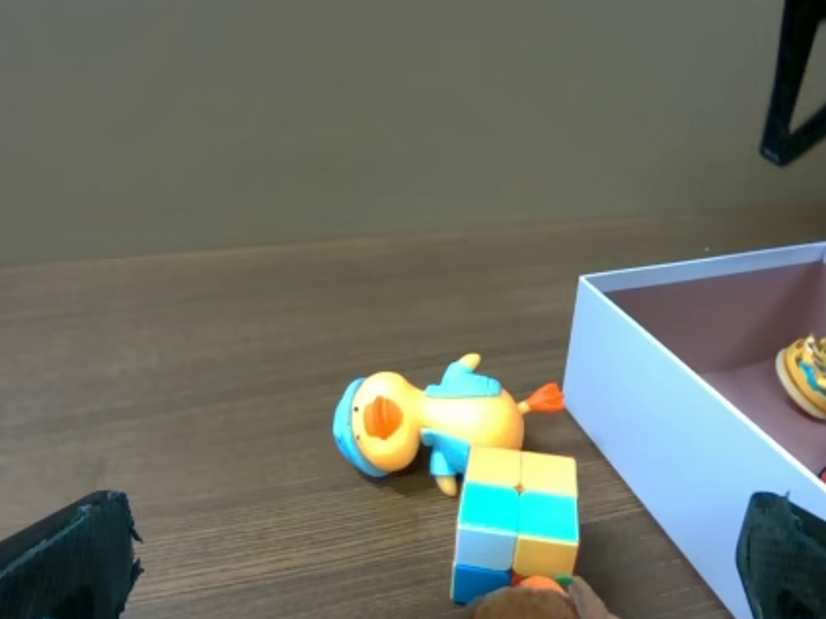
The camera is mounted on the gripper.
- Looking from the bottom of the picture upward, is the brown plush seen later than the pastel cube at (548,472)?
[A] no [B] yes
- [A] no
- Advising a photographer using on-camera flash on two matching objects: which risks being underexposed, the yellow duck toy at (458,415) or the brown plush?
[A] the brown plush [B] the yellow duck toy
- [B] the yellow duck toy
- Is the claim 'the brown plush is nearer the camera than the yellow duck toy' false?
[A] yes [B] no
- [B] no
